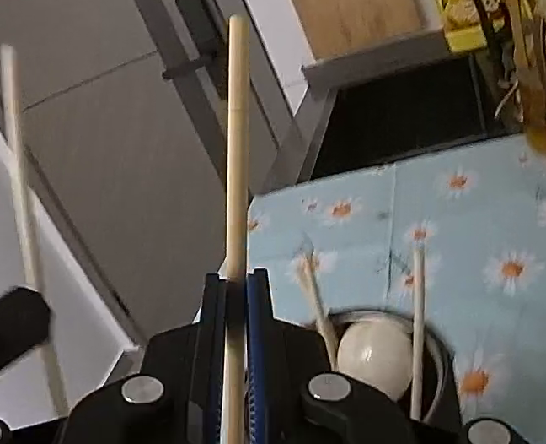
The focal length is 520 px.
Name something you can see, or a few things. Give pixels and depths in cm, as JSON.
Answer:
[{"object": "table", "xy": [505, 226], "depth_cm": 50.9}, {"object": "white spoon", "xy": [373, 357], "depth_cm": 25.0}, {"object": "black utensil holder", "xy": [441, 357], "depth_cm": 21.9}, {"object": "sink", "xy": [404, 108], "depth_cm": 104.7}]

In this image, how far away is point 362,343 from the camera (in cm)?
25.4

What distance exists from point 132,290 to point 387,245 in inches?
54.32

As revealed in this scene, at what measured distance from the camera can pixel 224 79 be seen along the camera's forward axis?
1235mm

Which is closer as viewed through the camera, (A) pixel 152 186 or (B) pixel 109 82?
(B) pixel 109 82

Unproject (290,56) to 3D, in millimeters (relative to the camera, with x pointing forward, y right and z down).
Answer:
(1153, 43, -380)

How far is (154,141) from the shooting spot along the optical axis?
54.88 inches

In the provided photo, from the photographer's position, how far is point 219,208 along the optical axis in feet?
4.865

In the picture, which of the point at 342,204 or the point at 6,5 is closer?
the point at 342,204

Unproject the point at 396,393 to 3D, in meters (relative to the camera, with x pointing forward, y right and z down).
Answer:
(0.244, 0.062, 0.086)

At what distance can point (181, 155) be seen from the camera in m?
1.401

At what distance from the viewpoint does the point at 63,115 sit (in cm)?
141.0

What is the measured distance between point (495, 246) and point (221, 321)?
45.6cm

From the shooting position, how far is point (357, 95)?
1062 millimetres

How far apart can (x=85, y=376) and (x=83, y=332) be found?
165 millimetres

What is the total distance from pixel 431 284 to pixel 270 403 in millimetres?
438

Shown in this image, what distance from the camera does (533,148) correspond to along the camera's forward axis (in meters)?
0.598

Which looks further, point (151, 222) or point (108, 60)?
point (151, 222)
